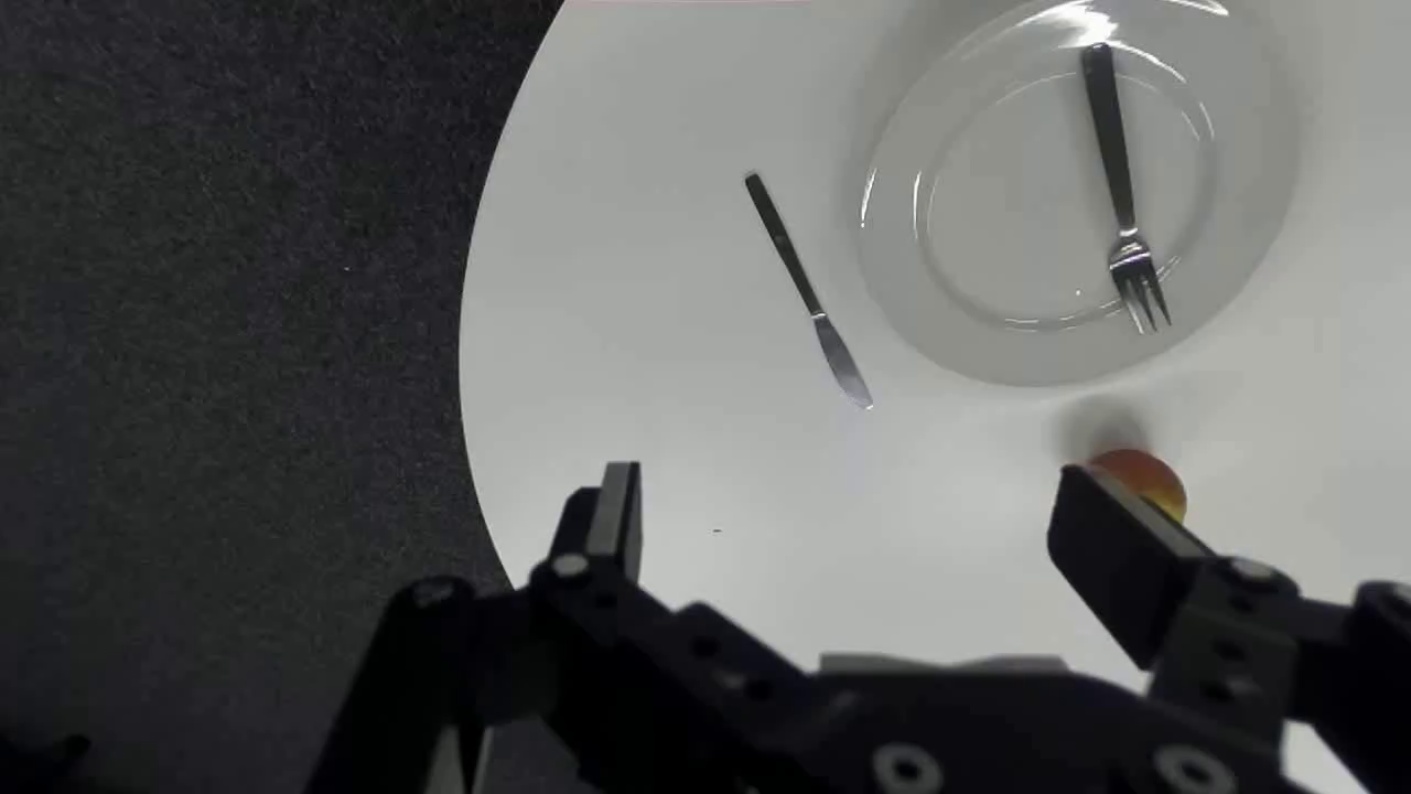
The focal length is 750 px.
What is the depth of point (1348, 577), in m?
0.598
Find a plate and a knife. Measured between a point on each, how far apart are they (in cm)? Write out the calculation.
Plate: pixel (987, 207), depth ≈ 49.2 cm
Knife: pixel (835, 351), depth ≈ 56.4 cm
Gap in the image plane ≈ 12.4 cm
Depth gap = 56.4 − 49.2 = 7.2 cm
Total distance = √(gap in the image plane² + depth gap²) = √(12.4² + 7.2²) = 14.3 cm
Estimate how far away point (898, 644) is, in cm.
71.4
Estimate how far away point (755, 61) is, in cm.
46.8
